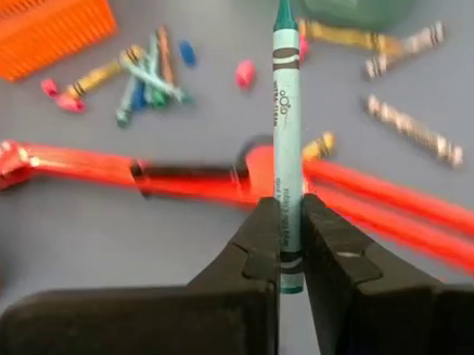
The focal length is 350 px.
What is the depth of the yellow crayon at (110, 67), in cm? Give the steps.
Actual size ≈ 8.3 cm
Endpoints: (67, 95), (141, 49)
Size in the image = √((141 − 67)² + (95 − 49)²) = 87 px
Depth = focal length × actual size ÷ size in the image = 350 × 8.3 ÷ 87 = 33.4 cm
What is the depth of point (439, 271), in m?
0.225
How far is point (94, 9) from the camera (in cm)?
34.5
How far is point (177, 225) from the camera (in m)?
0.267
